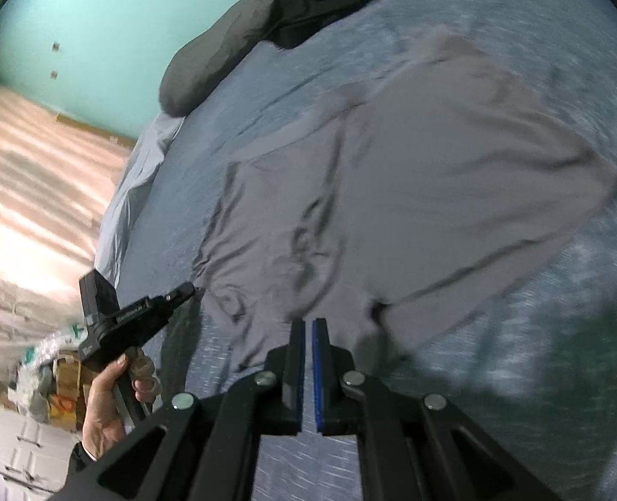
Input: please estimate depth for the surface at (185, 59)
I need it in meters.
Output: Approx. 0.825 m.
Input: Range to the surface at (263, 427) in meters?
Output: Approx. 0.066 m.
Input: the depth at the surface at (387, 416) in meters?
Output: Approx. 0.059 m.
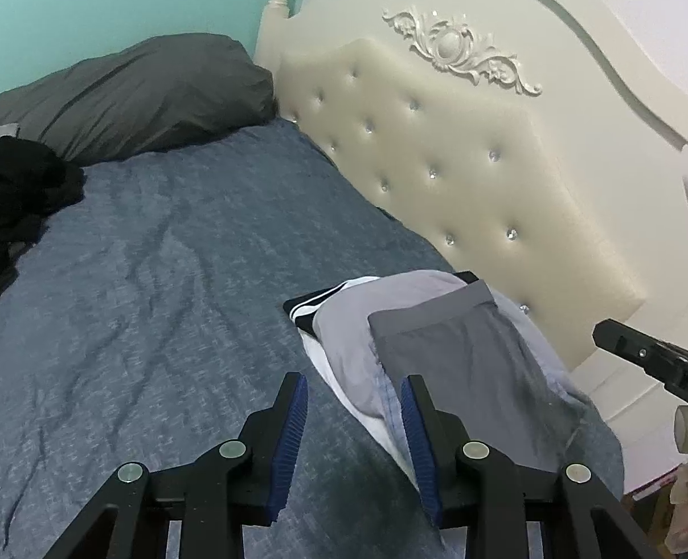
Input: please estimate depth for the surface at (81, 436)
I need it in meters.
Output: Approx. 0.312 m.
Input: Range to the surface at (620, 252) in meters?
Output: Approx. 0.422 m.
Input: the depth at the surface at (176, 105) in meters?
Output: Approx. 0.705 m.
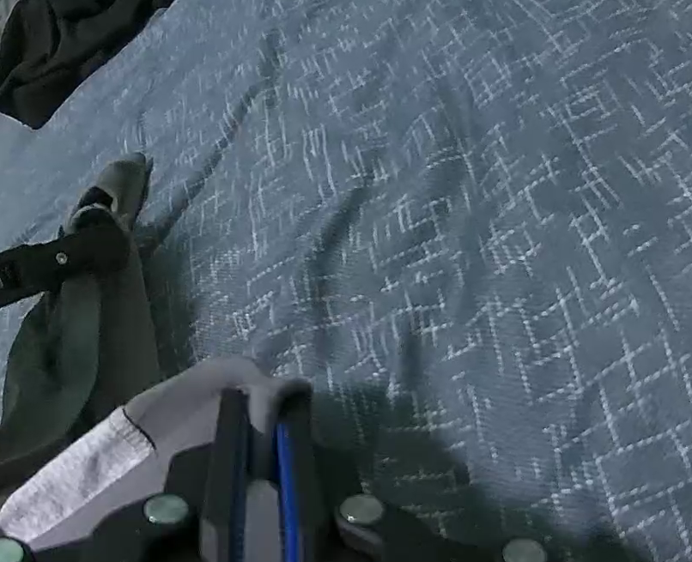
Input: please estimate depth for the surface at (676, 442)
I need it in meters.
Output: Approx. 0.091 m.
Input: Range to the surface at (655, 17) in meters?
Output: Approx. 0.137 m.
Input: the depth at the surface at (585, 510) in meters?
Output: Approx. 0.098 m.
